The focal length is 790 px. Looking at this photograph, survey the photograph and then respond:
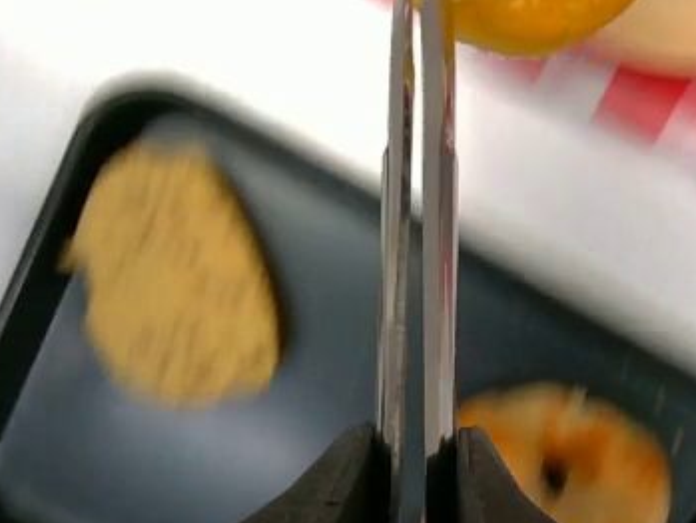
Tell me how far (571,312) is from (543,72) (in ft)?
0.344

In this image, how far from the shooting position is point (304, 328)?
36.6 cm

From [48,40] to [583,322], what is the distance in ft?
0.873

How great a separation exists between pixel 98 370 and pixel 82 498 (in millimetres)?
66

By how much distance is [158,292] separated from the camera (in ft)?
1.146

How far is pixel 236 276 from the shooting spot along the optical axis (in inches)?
13.52

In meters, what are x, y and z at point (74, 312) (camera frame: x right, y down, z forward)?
(-0.126, 0.025, 0.381)

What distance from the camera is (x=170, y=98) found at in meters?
0.350

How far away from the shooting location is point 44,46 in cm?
36.9

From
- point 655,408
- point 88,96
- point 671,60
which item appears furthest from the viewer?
point 88,96

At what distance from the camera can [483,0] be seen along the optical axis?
0.209 m

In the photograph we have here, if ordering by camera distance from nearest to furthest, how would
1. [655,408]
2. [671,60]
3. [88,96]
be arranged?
[671,60]
[655,408]
[88,96]

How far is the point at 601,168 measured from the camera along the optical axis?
33.9 centimetres

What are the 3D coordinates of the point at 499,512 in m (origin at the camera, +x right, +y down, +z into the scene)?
(0.019, 0.032, 0.095)

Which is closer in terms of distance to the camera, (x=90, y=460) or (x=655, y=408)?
(x=655, y=408)

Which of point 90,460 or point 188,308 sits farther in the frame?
point 90,460

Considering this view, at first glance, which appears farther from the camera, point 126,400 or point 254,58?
point 126,400

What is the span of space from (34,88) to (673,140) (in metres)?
0.279

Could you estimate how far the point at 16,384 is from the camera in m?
0.387

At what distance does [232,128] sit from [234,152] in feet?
0.039

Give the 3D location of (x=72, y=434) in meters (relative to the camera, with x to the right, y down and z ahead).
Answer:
(-0.132, 0.084, 0.388)

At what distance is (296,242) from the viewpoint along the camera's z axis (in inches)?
14.27

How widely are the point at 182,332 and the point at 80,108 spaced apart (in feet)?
0.360
